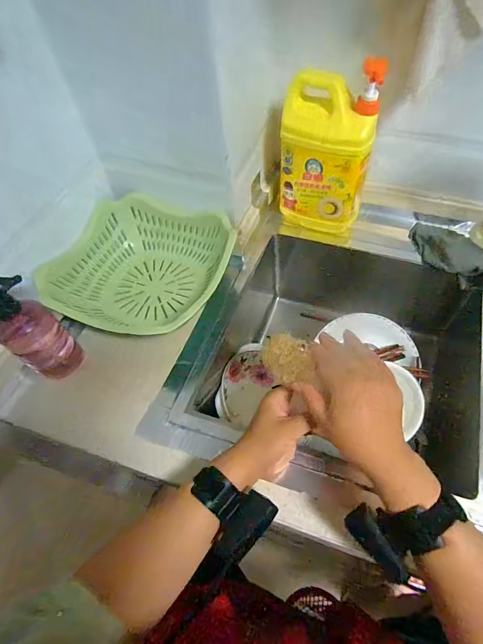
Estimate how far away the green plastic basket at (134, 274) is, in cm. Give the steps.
Opposite edges: (35, 271), (225, 271)
Actual size ≈ 30.9 cm
Size in pixels = 225 − 35 = 190 px
Focal length ≈ 350 px
Depth = focal length × actual size ÷ size in pixels = 350 × 30.9 ÷ 190 = 56.9 cm
